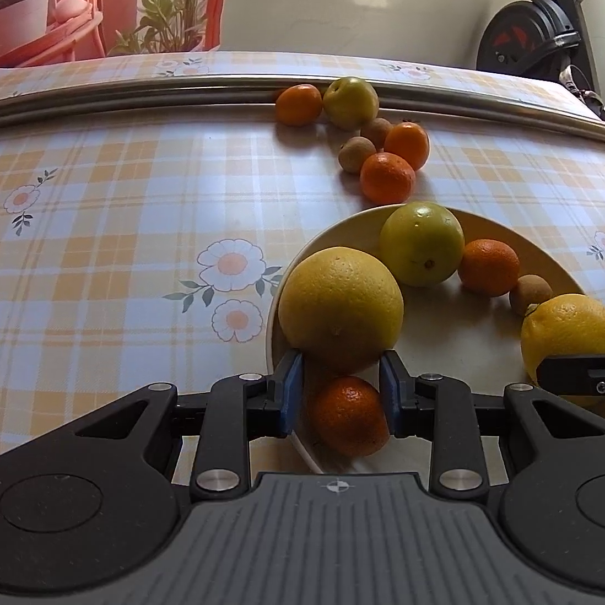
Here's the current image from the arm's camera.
> 80 mm wide hole, the green-yellow fruit located at column 421, row 238 pass or not
a: Yes b: No
a
> If I drew a straight line from the green-yellow fruit located at column 421, row 238 to the round cream plate located at column 455, row 332, how long would it be?
a: 122 mm b: 27 mm c: 58 mm d: 256 mm
c
